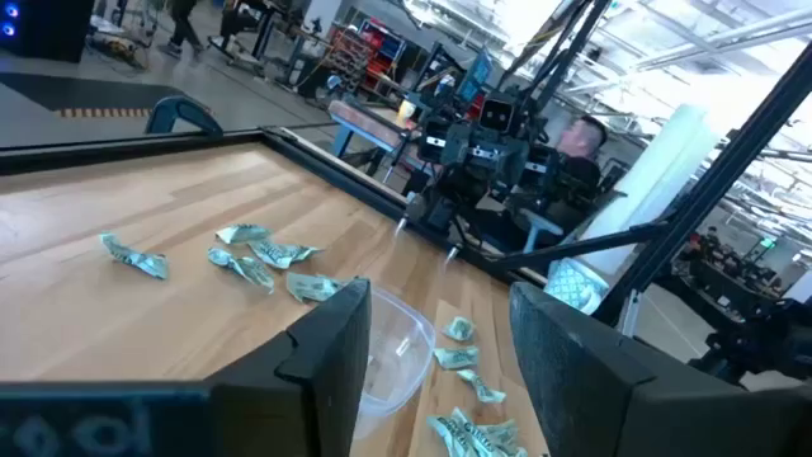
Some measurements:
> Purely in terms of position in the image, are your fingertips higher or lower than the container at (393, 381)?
Higher.
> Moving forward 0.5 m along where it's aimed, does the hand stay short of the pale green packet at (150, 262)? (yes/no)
No.
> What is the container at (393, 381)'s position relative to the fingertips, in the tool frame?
0.024 m to the left, 0.193 m down, 0.201 m forward.
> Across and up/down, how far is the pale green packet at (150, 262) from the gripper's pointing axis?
0.229 m to the left, 0.085 m down.
